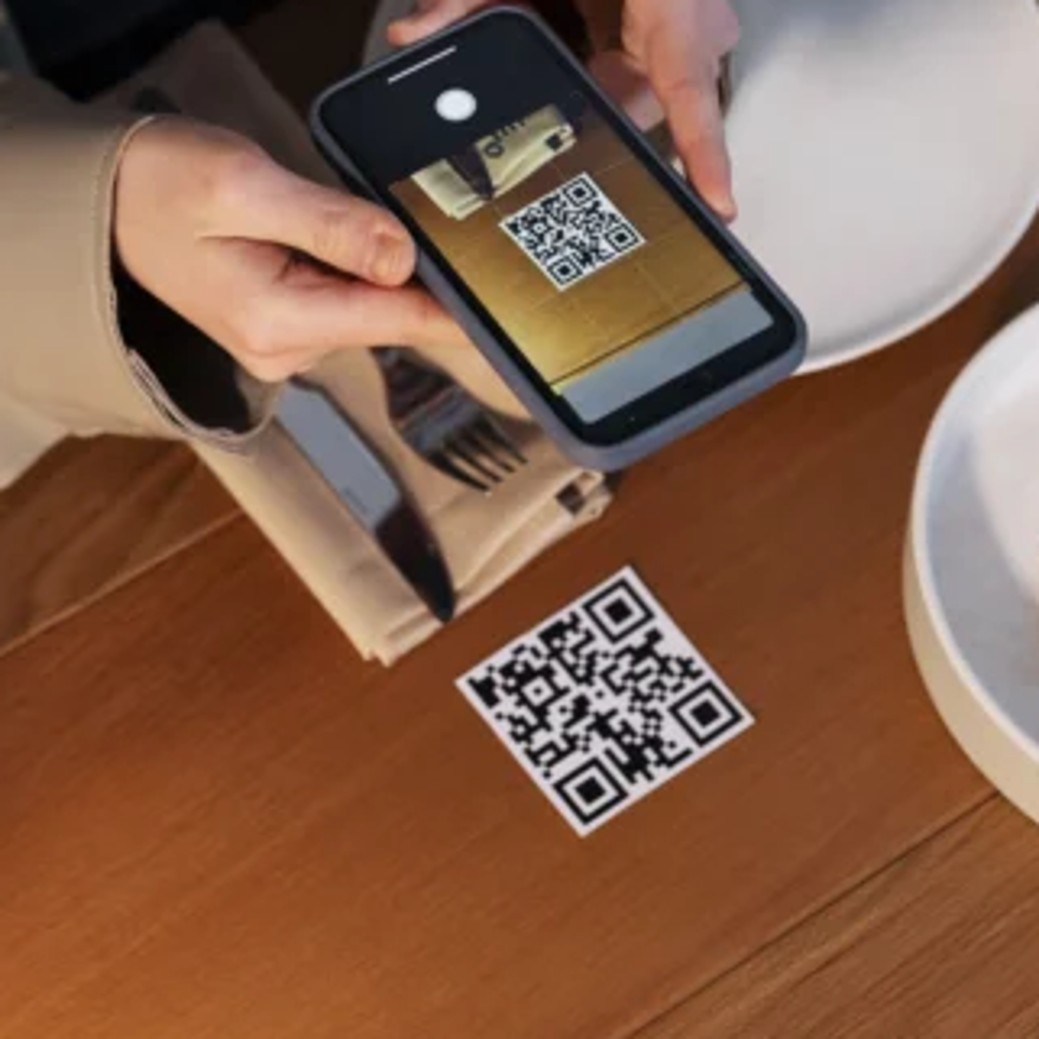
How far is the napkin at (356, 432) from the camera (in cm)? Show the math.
Endpoints: (107, 96), (506, 582)
True span ≈ 19.8 cm
Span in pixels = √((506 − 107)² + (582 − 96)²) = 629 px
Focal length ≈ 3450 px
Depth = focal length × true span / span in pixels = 3450 × 19.8 / 629 = 108.6 cm
